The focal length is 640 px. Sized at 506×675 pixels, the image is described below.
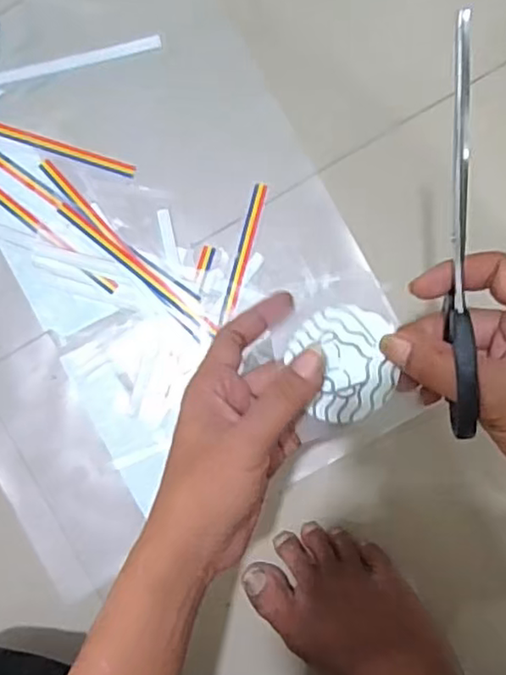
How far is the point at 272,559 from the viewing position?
0.507 metres

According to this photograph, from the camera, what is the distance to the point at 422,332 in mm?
374

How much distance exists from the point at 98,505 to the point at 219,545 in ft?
0.655

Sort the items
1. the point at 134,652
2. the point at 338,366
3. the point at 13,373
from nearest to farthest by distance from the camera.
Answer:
1. the point at 134,652
2. the point at 338,366
3. the point at 13,373

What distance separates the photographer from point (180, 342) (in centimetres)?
53.0

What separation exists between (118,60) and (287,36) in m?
0.141

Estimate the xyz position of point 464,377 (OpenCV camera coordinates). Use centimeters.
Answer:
(10.9, 2.2, 33.5)

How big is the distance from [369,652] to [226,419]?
0.804 ft

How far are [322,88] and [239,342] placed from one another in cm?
26.2

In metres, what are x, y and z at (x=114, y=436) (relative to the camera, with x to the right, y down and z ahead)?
(-0.116, 0.083, 0.522)

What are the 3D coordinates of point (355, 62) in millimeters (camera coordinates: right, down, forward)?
(84, -224, 557)

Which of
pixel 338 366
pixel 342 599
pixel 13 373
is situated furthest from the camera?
pixel 13 373

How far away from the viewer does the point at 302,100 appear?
55.0cm

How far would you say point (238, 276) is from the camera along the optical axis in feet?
1.753

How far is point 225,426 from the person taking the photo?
1.139 feet

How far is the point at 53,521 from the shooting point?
1.667ft

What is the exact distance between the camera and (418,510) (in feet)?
1.705

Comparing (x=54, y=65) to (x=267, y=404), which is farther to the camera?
(x=54, y=65)

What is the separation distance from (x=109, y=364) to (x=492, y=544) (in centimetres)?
35.0

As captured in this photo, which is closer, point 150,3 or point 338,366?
point 338,366

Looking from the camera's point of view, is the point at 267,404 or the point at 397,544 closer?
the point at 267,404

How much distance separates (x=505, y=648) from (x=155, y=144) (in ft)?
1.649

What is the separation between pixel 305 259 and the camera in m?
0.535
